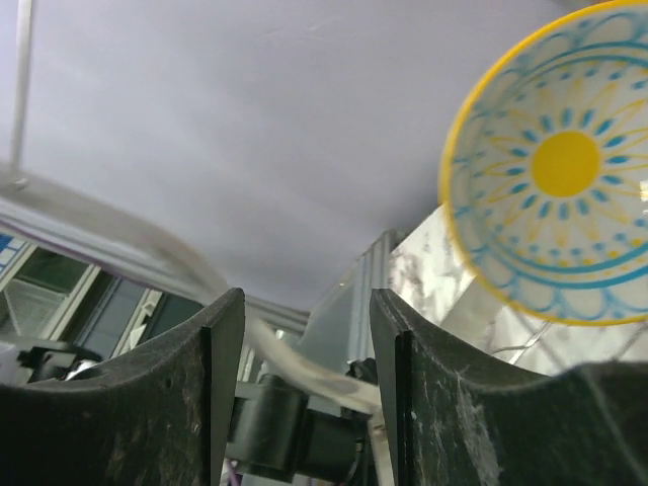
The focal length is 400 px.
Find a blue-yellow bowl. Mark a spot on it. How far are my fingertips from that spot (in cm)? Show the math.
Where the fingertips would meet: at (307, 293), depth ≈ 14.9 cm
Blue-yellow bowl: at (545, 167), depth ≈ 17.2 cm
Forward = object depth − fingertip depth = 17.2 − 14.9 = 2.3 cm
Right of the fingertips ≈ 10.2 cm
Down from the fingertips ≈ -5.2 cm
Straight-line distance = √(forward² + right² + down²) = √(2.3² + 10.2² + (-5.2)²) = 11.7 cm
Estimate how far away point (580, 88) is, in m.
0.156
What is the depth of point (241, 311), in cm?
13.8
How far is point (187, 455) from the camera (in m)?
0.083
